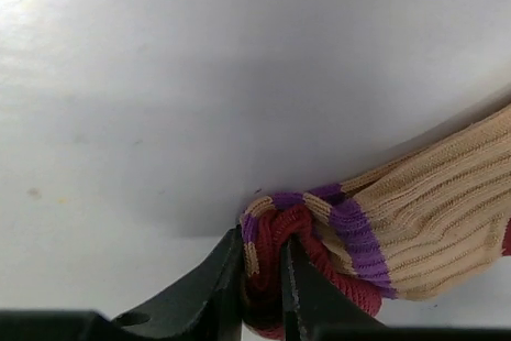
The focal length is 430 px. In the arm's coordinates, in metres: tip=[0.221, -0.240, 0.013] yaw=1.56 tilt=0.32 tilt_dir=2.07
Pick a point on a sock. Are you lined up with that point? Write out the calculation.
Sock: pixel (509, 186)
Spot straight below the gripper: (264, 239)
Gap right in the image ~ 0.089 m
Gap up in the image ~ 0.011 m
Image right, in the arm's axes = (cos(yaw), sin(yaw)) = (cos(1.56), sin(1.56)) = (0.011, 1.000)
Image up, in the arm's axes = (-sin(yaw), cos(yaw)) = (-1.000, 0.011)
Move = gap right * image right + gap up * image up = 0.089 * (0.011, 1.000) + 0.011 * (-1.000, 0.011) = (-0.010, 0.089) m
New position = tip + move = (0.221, -0.240) + (-0.010, 0.089) = (0.211, -0.151) m
Length of the move = sqrt((-0.010)**2 + 0.089**2) = 0.090 m
Lined up (within 0.02 m)? 0.090 >= 0.02, so no
